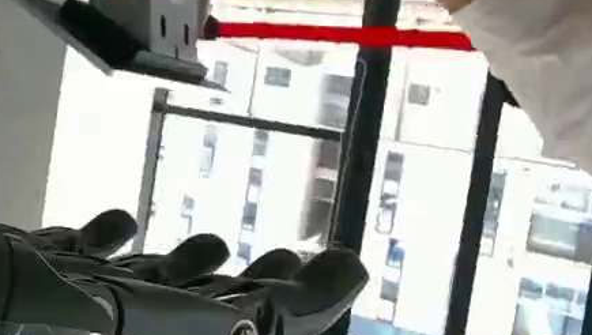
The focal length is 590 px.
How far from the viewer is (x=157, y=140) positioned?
3951mm

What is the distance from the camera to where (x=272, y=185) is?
12.564 feet

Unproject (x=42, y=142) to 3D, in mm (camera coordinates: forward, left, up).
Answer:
(2941, 1332, 127)

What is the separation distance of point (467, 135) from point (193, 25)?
7.820 feet

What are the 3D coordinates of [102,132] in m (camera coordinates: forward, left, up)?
(3.364, 1.146, 0.202)

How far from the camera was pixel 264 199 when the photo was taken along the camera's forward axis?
384.7cm

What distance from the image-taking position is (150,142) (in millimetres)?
3927

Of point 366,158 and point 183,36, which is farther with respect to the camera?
point 366,158

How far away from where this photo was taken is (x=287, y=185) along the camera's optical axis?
380.3cm

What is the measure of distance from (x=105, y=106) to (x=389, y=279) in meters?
1.911

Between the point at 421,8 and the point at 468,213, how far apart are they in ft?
3.913

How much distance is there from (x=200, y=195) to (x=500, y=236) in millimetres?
1816

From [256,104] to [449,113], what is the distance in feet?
3.874

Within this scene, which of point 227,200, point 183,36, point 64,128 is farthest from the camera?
point 227,200

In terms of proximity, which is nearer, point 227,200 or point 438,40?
point 438,40

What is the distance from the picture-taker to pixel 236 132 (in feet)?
12.738

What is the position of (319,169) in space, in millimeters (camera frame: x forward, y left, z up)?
(3743, -128, -8)

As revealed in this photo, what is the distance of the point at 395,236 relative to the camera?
11.492 ft

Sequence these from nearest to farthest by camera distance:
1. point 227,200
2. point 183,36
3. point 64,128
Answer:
point 183,36 < point 64,128 < point 227,200

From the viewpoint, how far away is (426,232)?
346.0cm

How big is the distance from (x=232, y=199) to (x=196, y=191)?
0.849 feet

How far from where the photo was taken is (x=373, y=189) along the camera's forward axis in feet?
11.589
